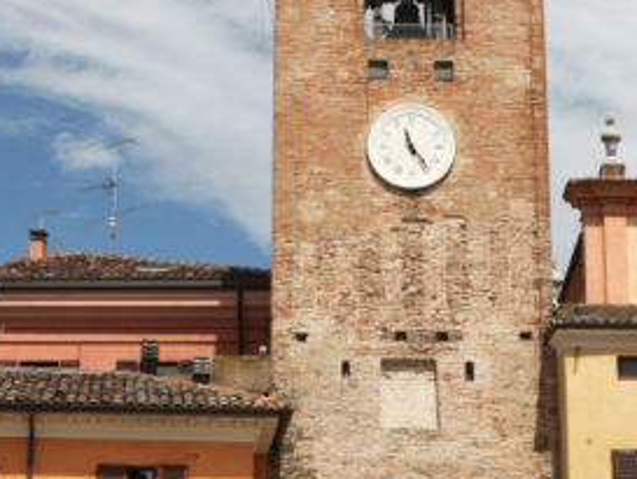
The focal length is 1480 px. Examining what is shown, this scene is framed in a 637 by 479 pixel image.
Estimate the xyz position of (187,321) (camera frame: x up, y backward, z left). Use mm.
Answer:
(-1819, -33079, 2885)

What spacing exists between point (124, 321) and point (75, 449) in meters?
8.56

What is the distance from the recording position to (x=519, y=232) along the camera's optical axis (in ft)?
95.5

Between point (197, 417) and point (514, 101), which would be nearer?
point (197, 417)

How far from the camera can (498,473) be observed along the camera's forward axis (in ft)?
90.9

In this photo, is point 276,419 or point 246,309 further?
point 246,309

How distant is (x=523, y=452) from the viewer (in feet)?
91.1

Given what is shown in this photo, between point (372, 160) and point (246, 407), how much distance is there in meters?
6.64

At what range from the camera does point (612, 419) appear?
26338mm

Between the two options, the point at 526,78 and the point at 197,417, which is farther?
the point at 526,78

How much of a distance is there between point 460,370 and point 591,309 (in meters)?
2.76

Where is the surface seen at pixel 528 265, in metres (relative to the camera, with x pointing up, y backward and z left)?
(-0.50, -28.92, -4.12)

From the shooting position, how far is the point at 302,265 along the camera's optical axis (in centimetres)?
2919

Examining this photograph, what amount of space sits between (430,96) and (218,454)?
29.8 feet

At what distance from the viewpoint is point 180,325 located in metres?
33.1

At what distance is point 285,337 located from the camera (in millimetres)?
28738

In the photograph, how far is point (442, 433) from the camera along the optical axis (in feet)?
91.9

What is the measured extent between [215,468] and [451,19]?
11682 mm

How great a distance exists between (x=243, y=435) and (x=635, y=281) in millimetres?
12915

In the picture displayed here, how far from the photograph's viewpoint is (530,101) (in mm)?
30029

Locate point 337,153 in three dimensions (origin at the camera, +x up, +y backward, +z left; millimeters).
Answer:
(1709, -29789, -384)
